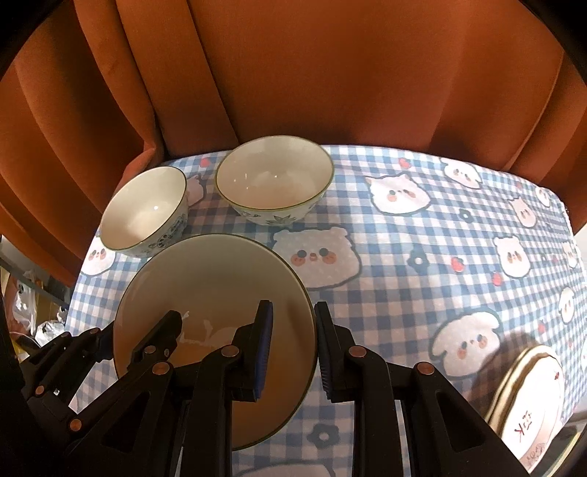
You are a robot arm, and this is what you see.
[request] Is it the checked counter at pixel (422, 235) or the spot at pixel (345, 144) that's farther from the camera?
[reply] the spot at pixel (345, 144)
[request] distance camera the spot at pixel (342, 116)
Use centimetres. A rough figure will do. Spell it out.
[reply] thirty centimetres
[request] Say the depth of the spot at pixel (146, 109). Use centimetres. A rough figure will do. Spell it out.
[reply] twenty-three centimetres
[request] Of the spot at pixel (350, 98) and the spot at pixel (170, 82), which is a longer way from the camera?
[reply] the spot at pixel (350, 98)
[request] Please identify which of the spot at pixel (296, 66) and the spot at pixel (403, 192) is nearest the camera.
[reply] the spot at pixel (296, 66)
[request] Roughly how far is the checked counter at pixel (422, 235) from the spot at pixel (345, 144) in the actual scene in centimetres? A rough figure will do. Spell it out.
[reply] twenty-one centimetres
